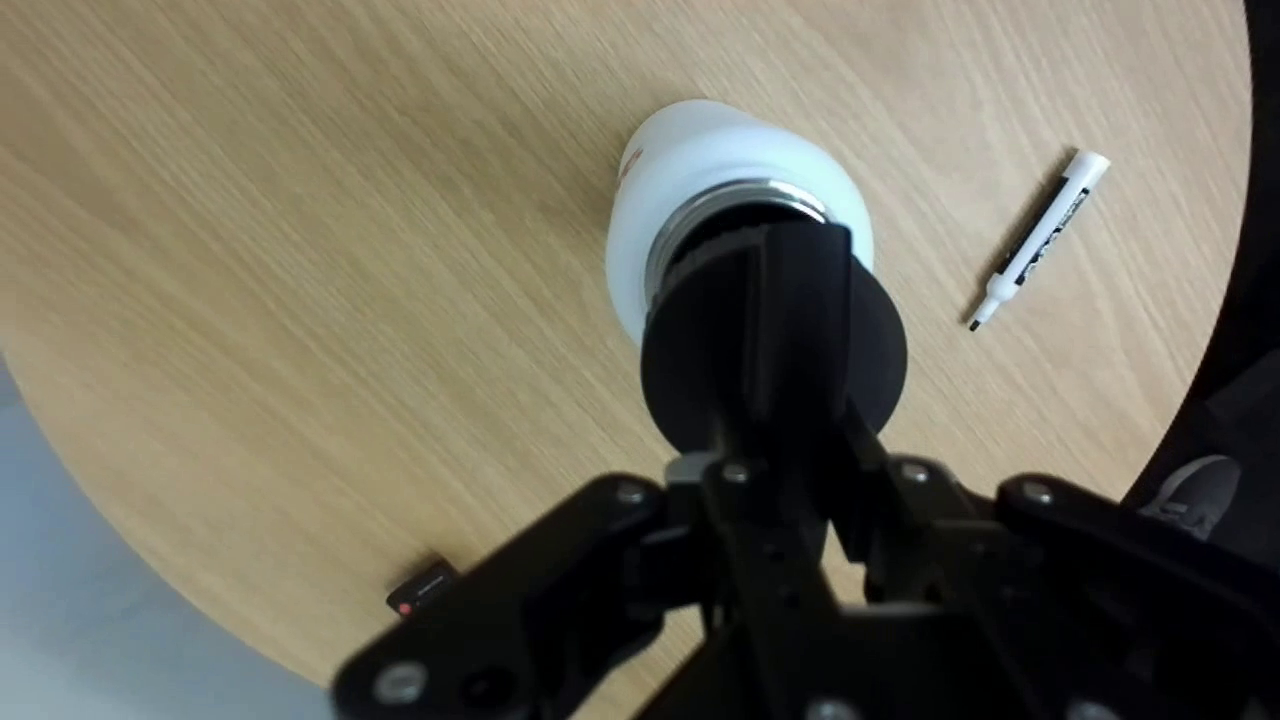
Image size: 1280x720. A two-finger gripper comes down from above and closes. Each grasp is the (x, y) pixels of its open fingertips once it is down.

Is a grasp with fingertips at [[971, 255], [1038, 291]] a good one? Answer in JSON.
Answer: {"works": true}

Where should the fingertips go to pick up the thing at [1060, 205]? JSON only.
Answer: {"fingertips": [[1002, 232], [1050, 257]]}

